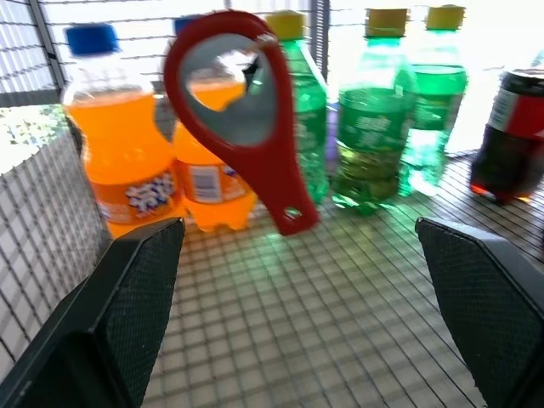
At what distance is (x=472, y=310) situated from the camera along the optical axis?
75 millimetres

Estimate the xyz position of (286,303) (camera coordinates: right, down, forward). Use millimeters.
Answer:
(8, 63, 215)

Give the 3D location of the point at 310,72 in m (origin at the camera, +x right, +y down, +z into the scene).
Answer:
(0.027, -0.097, 0.245)

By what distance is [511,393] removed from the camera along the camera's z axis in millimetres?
62

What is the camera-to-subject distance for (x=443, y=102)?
0.28 metres

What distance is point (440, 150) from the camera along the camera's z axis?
304 mm

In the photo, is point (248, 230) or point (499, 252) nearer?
point (499, 252)

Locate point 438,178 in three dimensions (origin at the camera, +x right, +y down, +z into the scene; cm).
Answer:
(15.8, -2.5, 32.1)

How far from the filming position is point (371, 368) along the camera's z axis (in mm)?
172

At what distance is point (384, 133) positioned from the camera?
0.866 ft

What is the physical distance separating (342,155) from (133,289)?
24.7cm

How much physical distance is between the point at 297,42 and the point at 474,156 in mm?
221

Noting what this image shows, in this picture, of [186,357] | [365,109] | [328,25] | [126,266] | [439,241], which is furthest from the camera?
[328,25]

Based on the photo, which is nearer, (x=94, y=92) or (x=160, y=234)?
(x=160, y=234)

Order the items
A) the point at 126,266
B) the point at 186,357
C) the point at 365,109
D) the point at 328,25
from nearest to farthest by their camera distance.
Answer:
the point at 126,266, the point at 186,357, the point at 365,109, the point at 328,25

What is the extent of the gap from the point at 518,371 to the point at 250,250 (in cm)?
21.1

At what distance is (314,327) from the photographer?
0.646 ft

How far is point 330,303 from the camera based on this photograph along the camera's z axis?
0.21 m

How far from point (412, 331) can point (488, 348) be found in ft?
0.43

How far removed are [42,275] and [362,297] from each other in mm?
228

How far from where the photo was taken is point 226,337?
0.642 feet

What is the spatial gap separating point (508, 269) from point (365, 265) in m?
0.18

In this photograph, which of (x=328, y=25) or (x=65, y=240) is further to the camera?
(x=328, y=25)
